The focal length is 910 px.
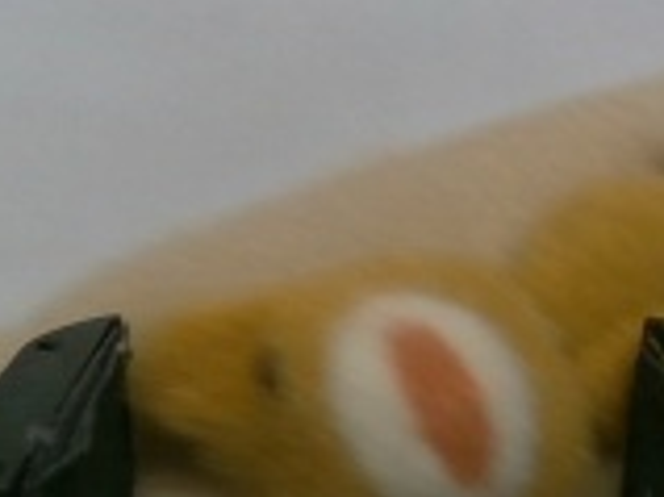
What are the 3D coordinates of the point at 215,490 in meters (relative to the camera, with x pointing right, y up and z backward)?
(-0.013, -0.026, -0.094)

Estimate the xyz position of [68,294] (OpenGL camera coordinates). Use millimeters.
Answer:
(-36, -6, -123)

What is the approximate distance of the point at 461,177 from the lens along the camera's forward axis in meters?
0.127

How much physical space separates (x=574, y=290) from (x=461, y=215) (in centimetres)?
2.1

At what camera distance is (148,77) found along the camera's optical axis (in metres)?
0.158

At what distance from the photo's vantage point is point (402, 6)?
17.1cm

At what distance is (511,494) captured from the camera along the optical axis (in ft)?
0.284

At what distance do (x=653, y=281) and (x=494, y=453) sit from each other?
3.4 centimetres

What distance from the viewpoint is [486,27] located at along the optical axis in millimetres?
170

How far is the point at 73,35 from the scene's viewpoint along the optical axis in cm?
16.1

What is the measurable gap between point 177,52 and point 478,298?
0.288 ft

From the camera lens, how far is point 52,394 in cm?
8.0

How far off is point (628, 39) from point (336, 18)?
2.12 inches

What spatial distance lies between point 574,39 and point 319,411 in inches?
4.32

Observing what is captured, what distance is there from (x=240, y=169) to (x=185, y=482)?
2.68 inches

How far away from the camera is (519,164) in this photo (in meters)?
0.125

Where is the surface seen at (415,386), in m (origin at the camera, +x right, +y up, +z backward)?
(0.008, -0.013, -0.087)

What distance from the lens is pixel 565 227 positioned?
0.113 meters
